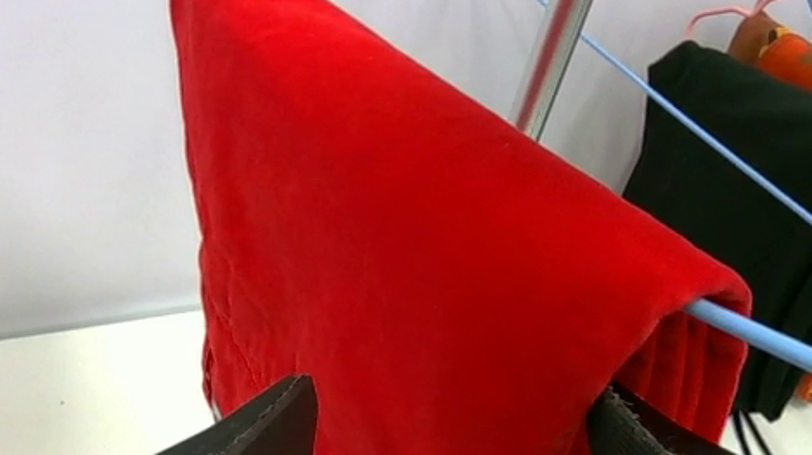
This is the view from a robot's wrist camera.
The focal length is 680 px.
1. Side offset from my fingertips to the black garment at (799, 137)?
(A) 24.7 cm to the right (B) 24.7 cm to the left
A
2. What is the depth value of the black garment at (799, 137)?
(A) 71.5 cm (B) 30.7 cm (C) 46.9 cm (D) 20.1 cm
C
